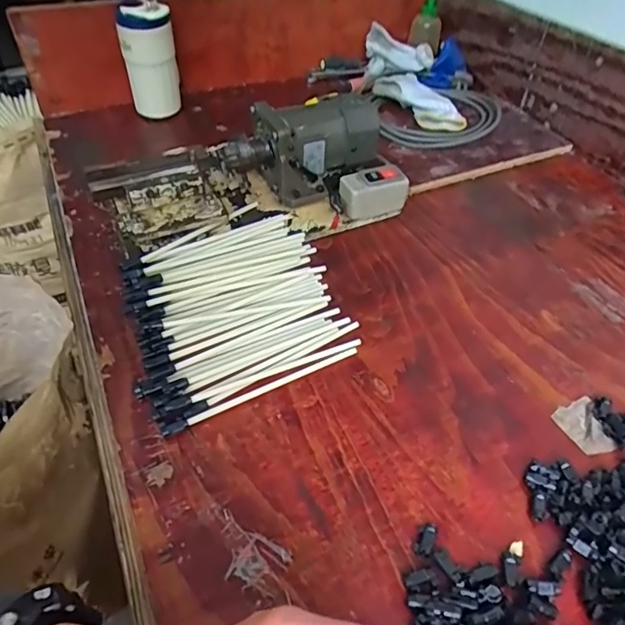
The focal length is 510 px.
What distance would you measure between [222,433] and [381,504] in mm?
149

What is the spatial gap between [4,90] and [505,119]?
0.897m

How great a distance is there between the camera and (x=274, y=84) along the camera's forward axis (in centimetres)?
91.7

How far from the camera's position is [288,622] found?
23.9 cm

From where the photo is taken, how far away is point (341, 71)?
94.5 cm

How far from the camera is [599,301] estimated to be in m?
0.577

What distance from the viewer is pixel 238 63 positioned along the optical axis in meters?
0.947

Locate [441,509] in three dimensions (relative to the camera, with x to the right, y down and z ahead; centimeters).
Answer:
(10.4, 15.8, 41.1)

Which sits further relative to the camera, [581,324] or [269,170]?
[269,170]

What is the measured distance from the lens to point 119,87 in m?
0.836

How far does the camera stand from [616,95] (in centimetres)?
70.4

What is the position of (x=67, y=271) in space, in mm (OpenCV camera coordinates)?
(-286, -49, 600)

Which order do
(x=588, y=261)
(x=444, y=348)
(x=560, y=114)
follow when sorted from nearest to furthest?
(x=444, y=348) < (x=588, y=261) < (x=560, y=114)

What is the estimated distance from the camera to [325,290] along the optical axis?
581 mm

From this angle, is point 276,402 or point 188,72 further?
point 188,72

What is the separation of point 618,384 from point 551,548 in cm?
19.6

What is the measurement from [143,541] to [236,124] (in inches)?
26.69

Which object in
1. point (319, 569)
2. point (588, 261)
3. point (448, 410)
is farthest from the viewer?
point (588, 261)

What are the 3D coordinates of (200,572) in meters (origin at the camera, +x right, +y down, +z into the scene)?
(-0.081, 0.188, 0.371)

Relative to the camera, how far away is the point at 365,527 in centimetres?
40.0

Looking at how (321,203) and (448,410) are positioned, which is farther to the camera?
(321,203)

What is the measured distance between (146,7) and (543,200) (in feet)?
1.933

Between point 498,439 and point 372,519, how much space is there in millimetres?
138
